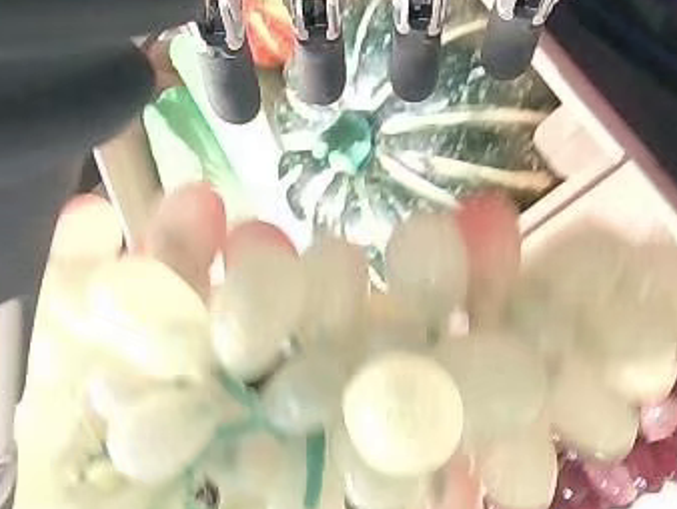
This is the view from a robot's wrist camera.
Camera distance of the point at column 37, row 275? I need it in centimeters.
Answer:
About 6.2 centimeters
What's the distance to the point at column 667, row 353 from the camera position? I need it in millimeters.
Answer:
About 145 millimeters
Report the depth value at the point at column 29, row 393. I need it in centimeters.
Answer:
About 15.8 centimeters
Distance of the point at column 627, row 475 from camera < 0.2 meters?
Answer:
No
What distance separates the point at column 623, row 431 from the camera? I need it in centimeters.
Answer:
About 15.0 centimeters
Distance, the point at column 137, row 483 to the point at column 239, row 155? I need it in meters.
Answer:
About 0.372 meters
